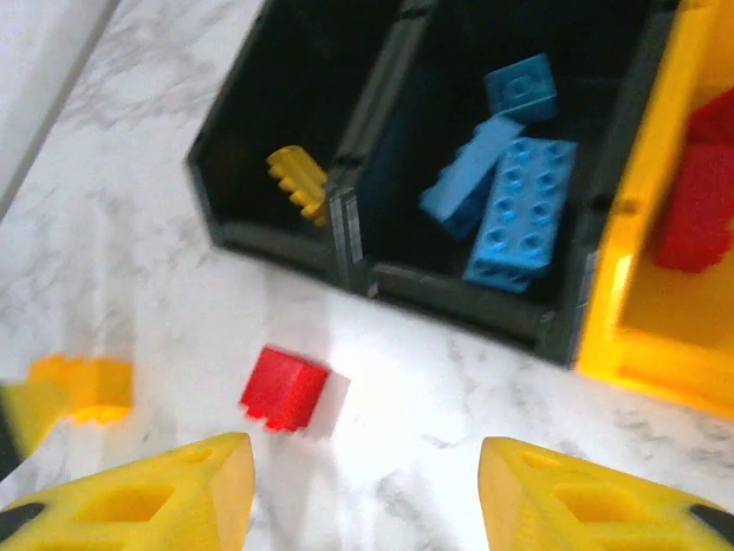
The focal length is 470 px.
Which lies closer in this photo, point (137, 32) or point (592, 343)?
point (592, 343)

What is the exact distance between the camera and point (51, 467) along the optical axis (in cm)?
36.6

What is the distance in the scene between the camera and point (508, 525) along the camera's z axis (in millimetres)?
75

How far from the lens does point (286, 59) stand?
1.062ft

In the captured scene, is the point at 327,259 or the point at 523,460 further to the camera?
the point at 327,259

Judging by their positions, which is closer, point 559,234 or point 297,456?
point 559,234

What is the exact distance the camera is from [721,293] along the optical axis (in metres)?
0.210

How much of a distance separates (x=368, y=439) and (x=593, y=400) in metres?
0.120

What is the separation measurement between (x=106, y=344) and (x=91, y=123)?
0.917 ft

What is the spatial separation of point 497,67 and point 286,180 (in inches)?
6.00

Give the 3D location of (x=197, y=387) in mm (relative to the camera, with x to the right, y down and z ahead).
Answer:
(-120, 79, 328)

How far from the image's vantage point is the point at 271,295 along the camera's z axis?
0.326 meters

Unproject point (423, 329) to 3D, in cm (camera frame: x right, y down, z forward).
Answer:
(3.3, 3.1, 27.0)

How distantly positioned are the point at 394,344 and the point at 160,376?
0.190 meters

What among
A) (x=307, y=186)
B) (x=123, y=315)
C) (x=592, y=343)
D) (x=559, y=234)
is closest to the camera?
(x=592, y=343)

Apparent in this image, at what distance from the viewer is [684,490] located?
19.6cm

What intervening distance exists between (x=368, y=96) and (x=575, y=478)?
0.690ft

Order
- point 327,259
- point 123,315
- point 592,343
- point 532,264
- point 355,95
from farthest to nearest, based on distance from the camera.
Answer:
point 123,315, point 355,95, point 327,259, point 532,264, point 592,343

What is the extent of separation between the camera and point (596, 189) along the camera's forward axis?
6.87 inches

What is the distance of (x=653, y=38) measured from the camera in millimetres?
184

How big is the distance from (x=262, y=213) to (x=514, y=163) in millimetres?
188

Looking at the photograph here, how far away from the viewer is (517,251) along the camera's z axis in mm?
212

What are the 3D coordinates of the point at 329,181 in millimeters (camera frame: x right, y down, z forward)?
(-19, -47, 232)
